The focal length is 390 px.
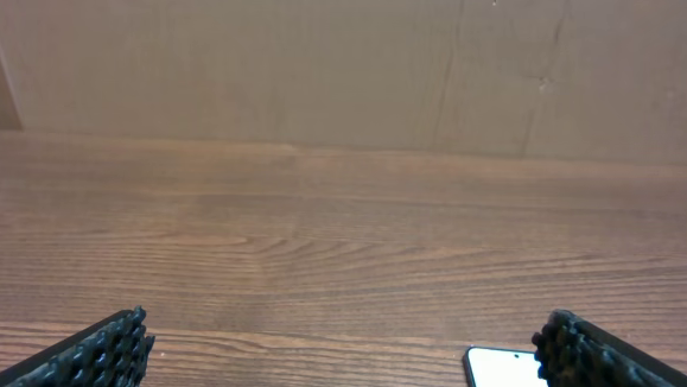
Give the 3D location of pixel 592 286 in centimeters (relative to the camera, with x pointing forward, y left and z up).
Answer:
(37.1, -23.7, -8.9)

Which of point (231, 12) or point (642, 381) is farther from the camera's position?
point (231, 12)

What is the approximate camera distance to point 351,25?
1.790ft

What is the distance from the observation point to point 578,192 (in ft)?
1.76

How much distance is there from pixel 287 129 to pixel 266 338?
1.272 feet

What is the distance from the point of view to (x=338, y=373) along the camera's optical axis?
0.27 meters

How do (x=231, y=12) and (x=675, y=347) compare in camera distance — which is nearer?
(x=675, y=347)

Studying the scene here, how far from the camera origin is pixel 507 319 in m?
0.33

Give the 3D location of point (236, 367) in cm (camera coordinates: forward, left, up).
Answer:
(27.0, 7.6, -12.4)

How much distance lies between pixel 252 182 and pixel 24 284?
258 millimetres

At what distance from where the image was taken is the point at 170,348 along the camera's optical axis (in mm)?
279

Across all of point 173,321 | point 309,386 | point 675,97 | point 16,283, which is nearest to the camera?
point 309,386

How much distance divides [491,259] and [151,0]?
55.1 cm

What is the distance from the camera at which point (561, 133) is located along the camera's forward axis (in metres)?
0.62

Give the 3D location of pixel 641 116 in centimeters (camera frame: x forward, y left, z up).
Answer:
(61.4, -46.7, 12.0)

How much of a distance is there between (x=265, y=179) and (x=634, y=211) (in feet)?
1.57

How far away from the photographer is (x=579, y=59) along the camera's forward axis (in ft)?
1.88

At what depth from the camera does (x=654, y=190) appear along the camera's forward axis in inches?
21.90

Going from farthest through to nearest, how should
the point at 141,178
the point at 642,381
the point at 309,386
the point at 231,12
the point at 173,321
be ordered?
the point at 231,12
the point at 141,178
the point at 173,321
the point at 309,386
the point at 642,381

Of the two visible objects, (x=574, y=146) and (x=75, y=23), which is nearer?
(x=75, y=23)

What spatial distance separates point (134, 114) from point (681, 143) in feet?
2.89

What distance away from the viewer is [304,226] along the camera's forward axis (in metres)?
0.42

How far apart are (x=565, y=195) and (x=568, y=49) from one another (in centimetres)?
21.6
